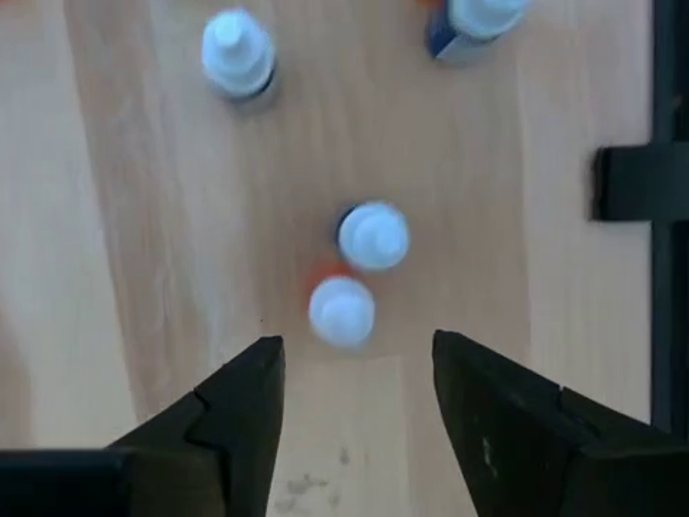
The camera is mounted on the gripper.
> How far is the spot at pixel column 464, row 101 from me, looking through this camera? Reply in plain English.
Seen from the camera, the spot at pixel column 464, row 101 lies at a depth of 5.7 inches.
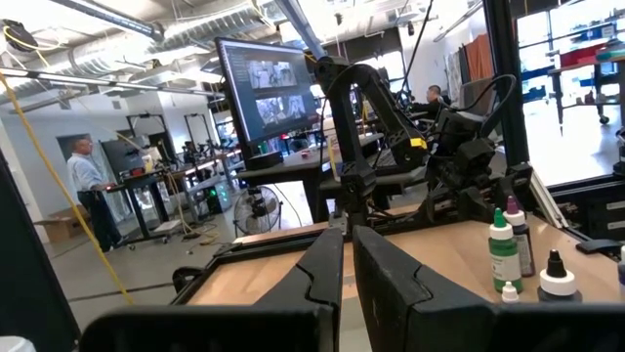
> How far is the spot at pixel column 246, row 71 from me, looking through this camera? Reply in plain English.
Seen from the camera, the spot at pixel column 246, row 71 lies at a depth of 49.9 inches.
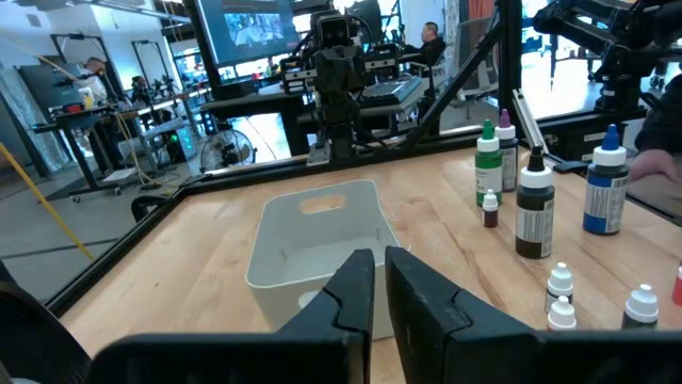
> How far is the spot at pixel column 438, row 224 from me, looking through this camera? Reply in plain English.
Seen from the camera, the spot at pixel column 438, row 224 lies at a depth of 18.3 inches.
